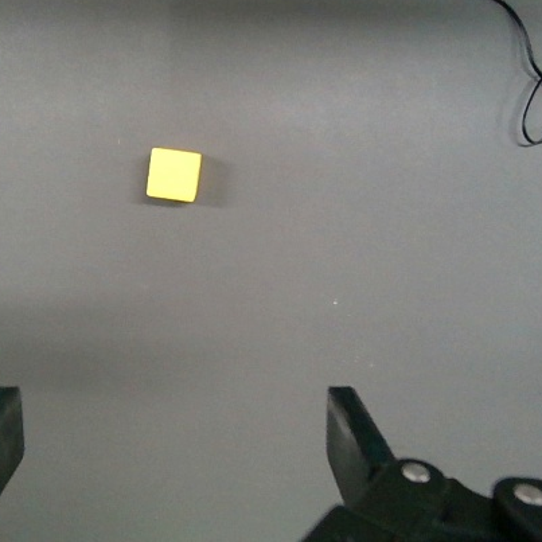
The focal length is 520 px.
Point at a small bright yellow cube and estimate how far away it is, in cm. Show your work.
Location: (175, 168)
Edges: (170, 199), (177, 150)
Size in the image = √((177 - 170)² + (199 - 150)²) = 49 px
True size ≈ 5.1 cm
Distance = focal length × true size / size in the image = 520 × 5.1 / 49 = 54.1 cm
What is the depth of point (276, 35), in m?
0.566
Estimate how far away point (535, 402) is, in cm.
60.0
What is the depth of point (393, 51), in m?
0.563
